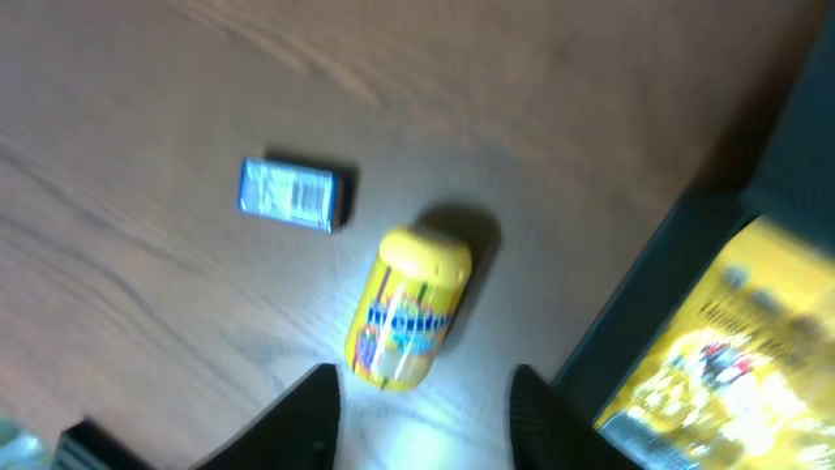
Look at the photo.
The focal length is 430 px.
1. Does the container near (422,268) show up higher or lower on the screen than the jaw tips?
The container near (422,268) is higher in the picture.
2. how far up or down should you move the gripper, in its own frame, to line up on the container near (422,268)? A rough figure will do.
Go 5cm down.
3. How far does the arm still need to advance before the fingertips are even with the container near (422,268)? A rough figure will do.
13cm from the fingertips.
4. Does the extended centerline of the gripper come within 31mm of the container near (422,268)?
Nope
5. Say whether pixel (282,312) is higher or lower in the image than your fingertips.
In the image, pixel (282,312) appears higher than the fingertips.
